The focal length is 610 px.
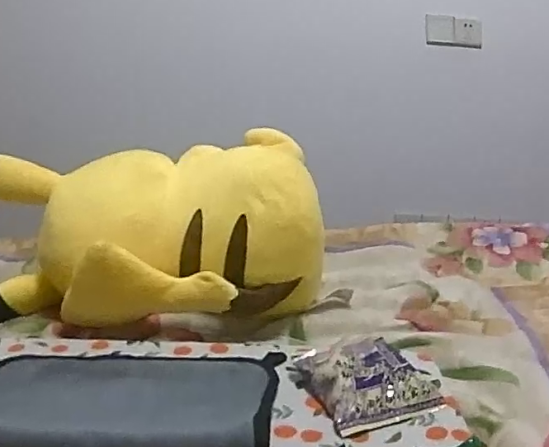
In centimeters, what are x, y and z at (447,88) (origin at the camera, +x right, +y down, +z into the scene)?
(51.8, -41.6, 176.4)

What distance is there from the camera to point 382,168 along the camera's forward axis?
1.831 m

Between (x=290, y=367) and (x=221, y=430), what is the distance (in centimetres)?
17.3

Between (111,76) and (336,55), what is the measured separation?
0.665m

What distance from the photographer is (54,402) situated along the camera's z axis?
1.732ft

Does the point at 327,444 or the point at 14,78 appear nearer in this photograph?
the point at 327,444

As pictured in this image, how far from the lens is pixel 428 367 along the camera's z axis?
65.0 cm

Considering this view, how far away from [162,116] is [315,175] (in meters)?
0.490

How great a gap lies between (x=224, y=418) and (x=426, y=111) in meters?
1.463

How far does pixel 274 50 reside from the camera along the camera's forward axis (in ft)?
5.750

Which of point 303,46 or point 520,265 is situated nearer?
point 520,265

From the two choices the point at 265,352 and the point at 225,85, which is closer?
the point at 265,352

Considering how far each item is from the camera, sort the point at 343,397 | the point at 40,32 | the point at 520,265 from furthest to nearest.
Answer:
the point at 40,32, the point at 520,265, the point at 343,397

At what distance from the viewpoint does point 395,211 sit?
186.4 cm

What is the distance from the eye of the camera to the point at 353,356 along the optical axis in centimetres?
59.5

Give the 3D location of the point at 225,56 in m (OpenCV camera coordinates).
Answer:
(-0.133, -0.496, 1.761)

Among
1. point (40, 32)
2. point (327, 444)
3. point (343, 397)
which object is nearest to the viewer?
point (327, 444)

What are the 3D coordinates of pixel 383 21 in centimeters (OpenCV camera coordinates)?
(32.6, -60.1, 172.3)

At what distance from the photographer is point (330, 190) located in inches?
73.00

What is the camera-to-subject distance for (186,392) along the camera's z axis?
1.846 ft

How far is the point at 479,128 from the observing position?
1.792 metres

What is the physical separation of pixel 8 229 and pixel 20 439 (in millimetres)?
1586

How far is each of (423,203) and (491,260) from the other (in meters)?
0.864
